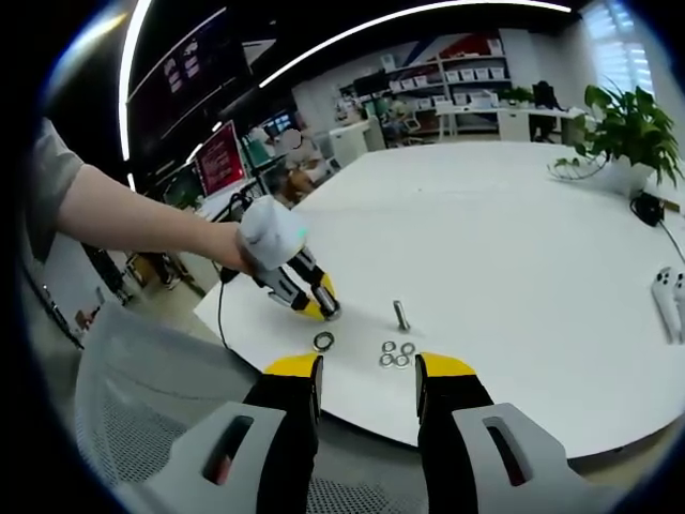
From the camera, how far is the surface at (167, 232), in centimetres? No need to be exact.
22 cm

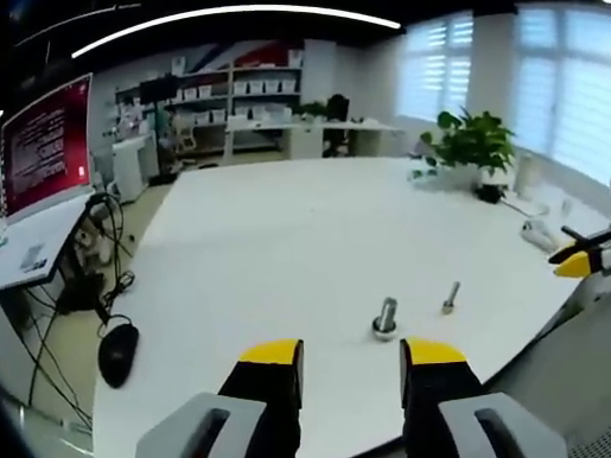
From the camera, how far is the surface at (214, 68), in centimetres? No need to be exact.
432 cm

